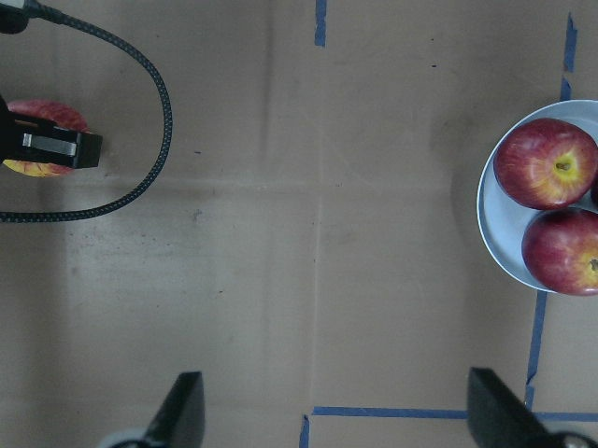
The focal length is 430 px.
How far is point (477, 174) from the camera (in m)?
0.425
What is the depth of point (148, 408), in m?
0.464
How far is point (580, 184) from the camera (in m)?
0.357
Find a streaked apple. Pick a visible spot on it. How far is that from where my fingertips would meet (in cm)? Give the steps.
Where the fingertips would meet: pixel (333, 381), depth ≈ 16.0 cm
Streaked apple: pixel (547, 159), depth ≈ 35.3 cm
Ahead = object depth - fingertip depth = 35.3 - 16.0 = 19.3 cm
Right of the fingertips ≈ 18.9 cm
Down from the fingertips ≈ -11.2 cm
Distance = √(ahead² + right² + down²) = √(19.3² + 18.9² + (-11.2)²) = 29.2 cm
